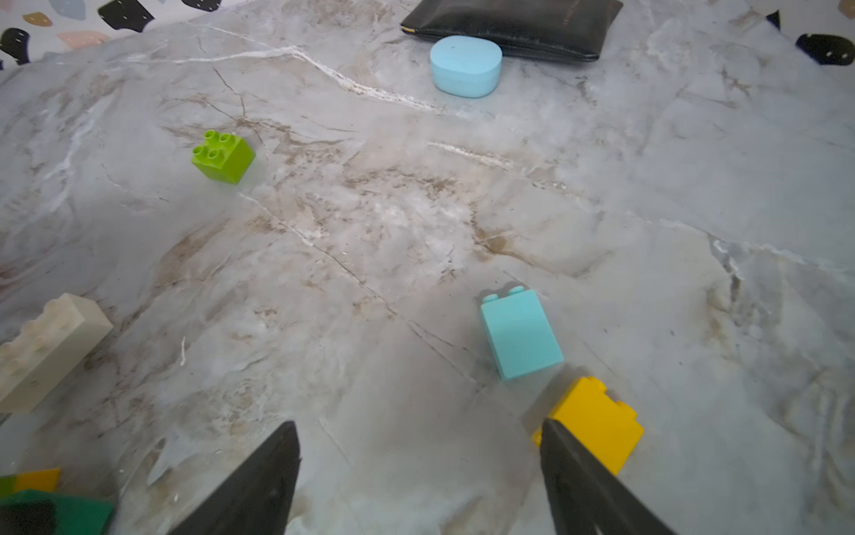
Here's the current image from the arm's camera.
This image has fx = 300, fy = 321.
- How far away does the light blue brick at (x=520, y=333) sit from the point where this was shot, in centimeters?
= 16.1
- How much space is there between your fingertips and the yellow brick at (x=597, y=426), in centimeters?
= 9.6
- Say whether the light blue brick at (x=520, y=333) is left of the gripper. Reply YES or NO.
= NO
